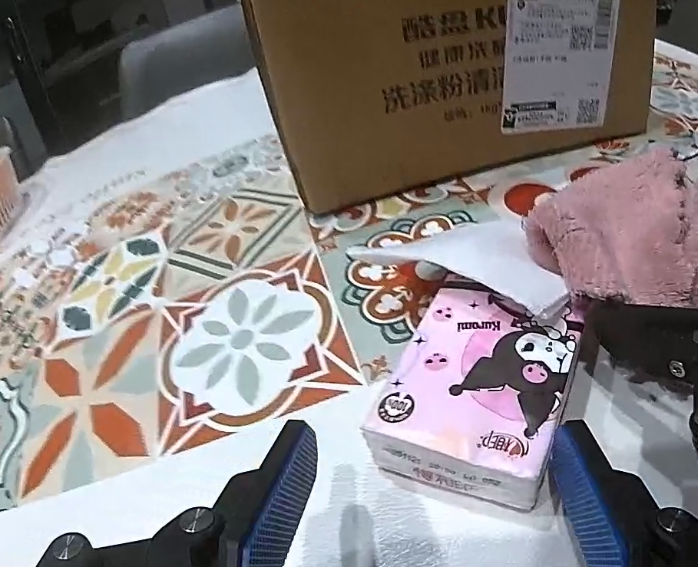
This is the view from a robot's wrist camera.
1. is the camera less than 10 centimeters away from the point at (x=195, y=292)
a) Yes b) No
b) No
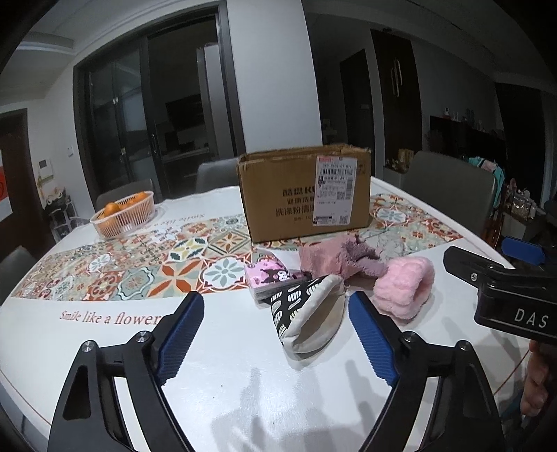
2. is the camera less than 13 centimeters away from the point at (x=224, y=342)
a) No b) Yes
a) No
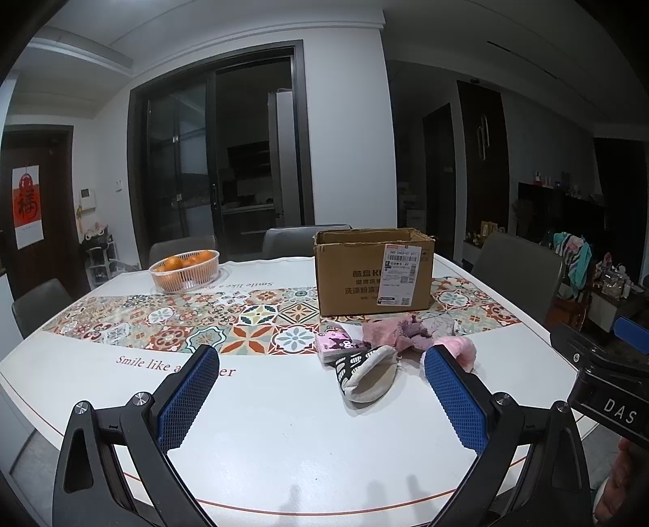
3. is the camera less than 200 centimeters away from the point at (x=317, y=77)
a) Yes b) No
a) Yes
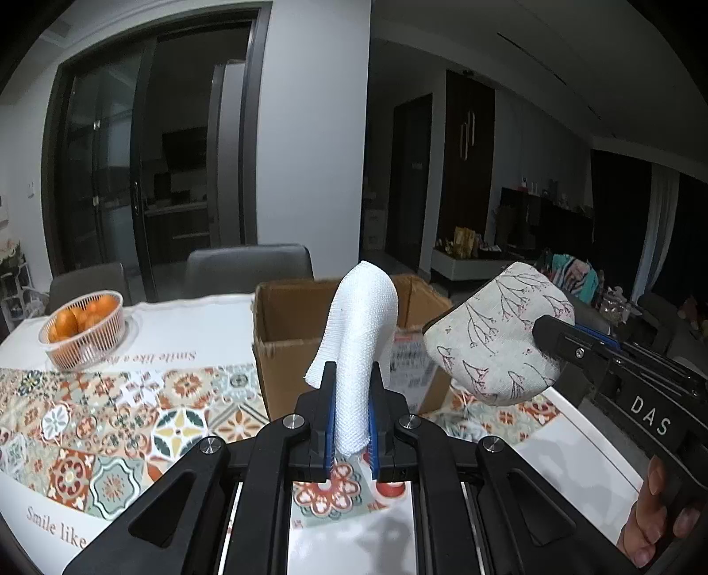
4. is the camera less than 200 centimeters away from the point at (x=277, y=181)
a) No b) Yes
b) Yes
